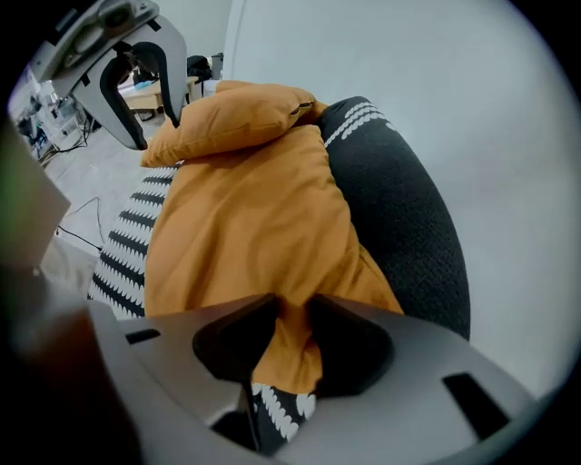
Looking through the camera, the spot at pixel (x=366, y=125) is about 0.25 metres away.
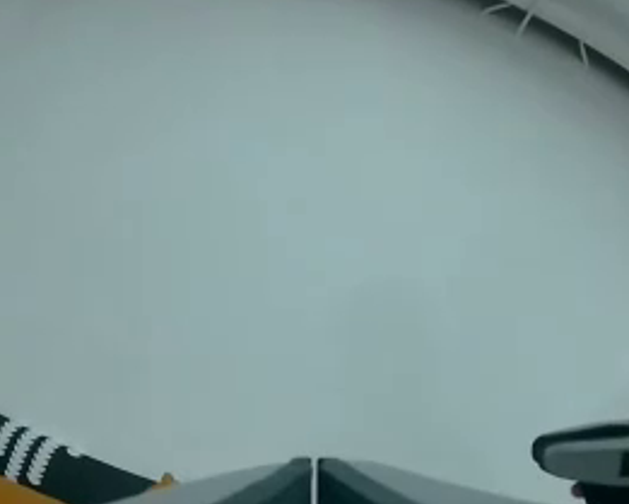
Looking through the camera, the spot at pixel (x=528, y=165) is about 1.16 metres away.
